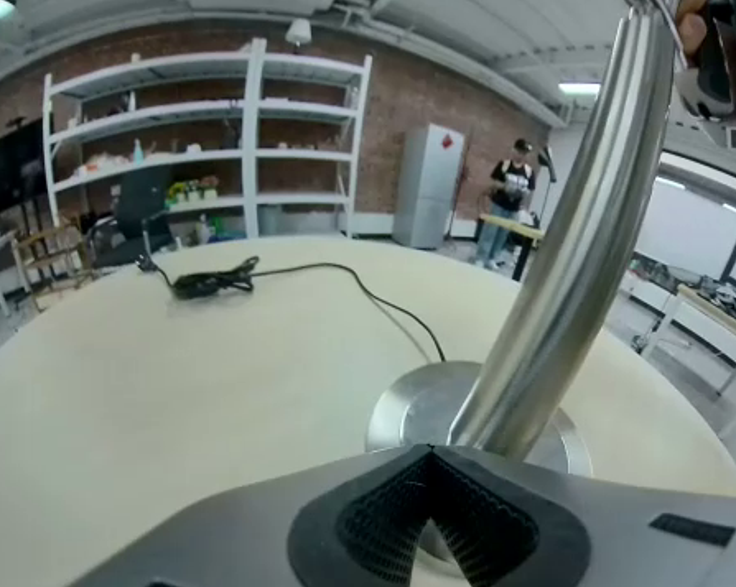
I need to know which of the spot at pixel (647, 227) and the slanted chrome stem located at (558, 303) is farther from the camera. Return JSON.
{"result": "spot at pixel (647, 227)"}
